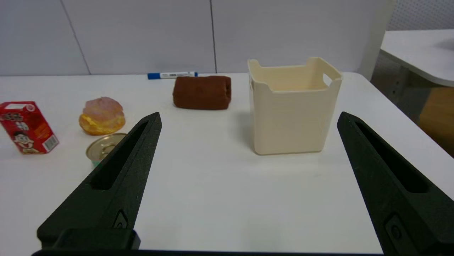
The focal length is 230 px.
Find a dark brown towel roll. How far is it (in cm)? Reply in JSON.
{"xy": [202, 92], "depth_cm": 47.4}
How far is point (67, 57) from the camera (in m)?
0.70
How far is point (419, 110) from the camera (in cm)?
140.9
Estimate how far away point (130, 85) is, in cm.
62.3
